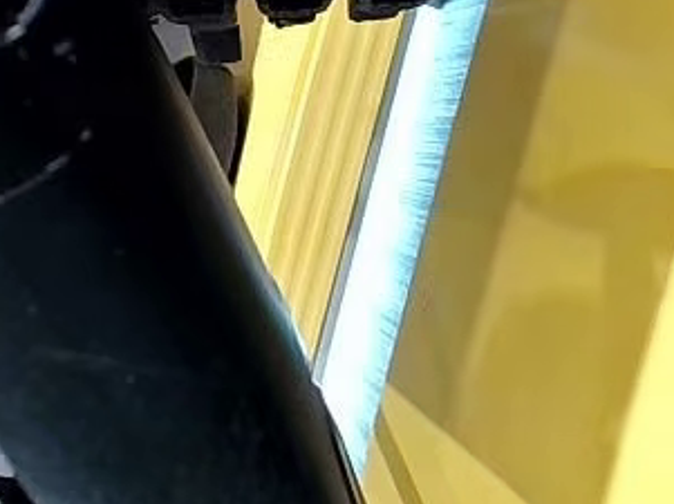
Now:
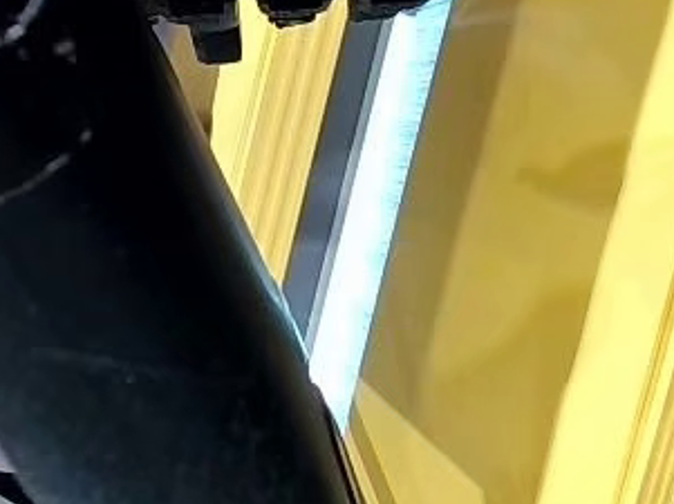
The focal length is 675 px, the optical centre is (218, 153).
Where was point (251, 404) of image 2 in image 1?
on the gripper
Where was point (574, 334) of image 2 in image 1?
[641, 336]
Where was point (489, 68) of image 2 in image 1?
[536, 50]
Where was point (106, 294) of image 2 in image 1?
on the gripper
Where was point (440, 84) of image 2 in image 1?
[479, 69]
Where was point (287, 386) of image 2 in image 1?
on the gripper
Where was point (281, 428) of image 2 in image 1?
on the gripper
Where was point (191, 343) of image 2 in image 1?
on the gripper
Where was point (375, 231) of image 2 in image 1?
[404, 227]
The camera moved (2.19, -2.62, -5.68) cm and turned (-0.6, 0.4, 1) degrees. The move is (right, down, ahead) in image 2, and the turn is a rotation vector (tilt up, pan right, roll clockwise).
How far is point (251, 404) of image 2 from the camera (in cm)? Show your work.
In image 1: it moves with the camera, so can't triangulate
Estimated depth ≈ 7.4 cm
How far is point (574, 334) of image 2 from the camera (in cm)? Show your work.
In image 1: (641, 336)
Lens distortion: small
Without the rotation = (641, 336) rotated by (0.6, -0.4, -1) degrees = (636, 320)
Disparity in x = 636 - 574 = 62 px
Pixels from centre = 636 - 218 = 418 px
Depth = (focal length * move right - pixels from centre * move ahead) / disparity = (675 * 2.19 - 418 * (-5.68)) / 62 = (1478.25 - (-2374.24)) / 62 = 3852.49 / 62 = 62.1 cm
